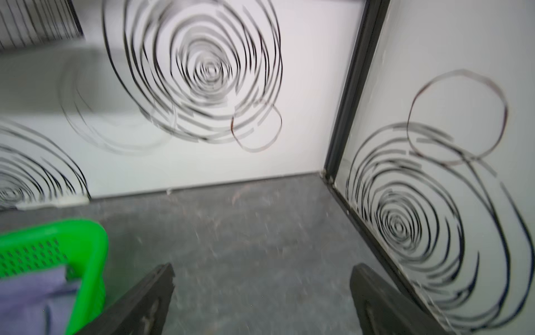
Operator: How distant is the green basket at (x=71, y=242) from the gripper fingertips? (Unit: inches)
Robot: 12.0 inches.
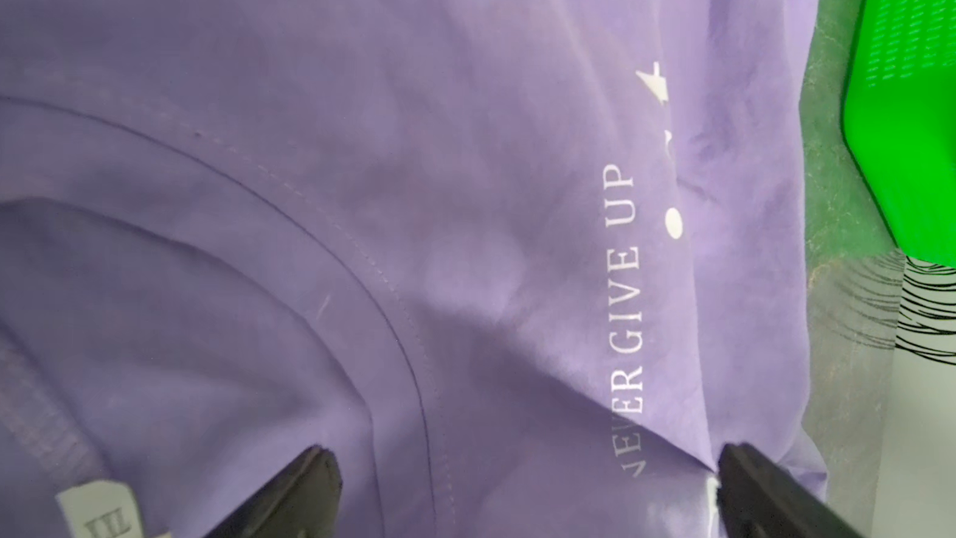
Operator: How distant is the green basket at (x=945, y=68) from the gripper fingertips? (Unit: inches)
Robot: 15.5 inches.
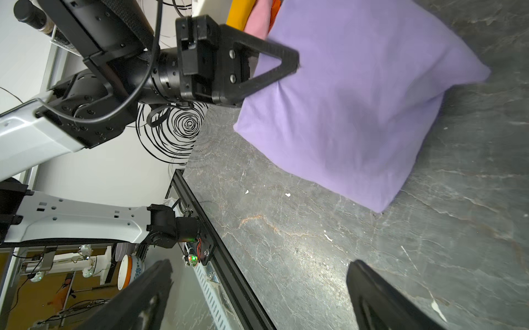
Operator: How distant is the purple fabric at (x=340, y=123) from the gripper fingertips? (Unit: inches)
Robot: 5.6 inches.
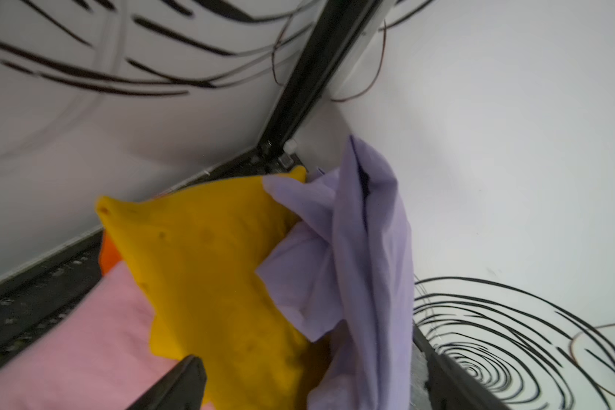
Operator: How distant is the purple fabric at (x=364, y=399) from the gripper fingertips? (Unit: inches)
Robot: 1.5 inches.
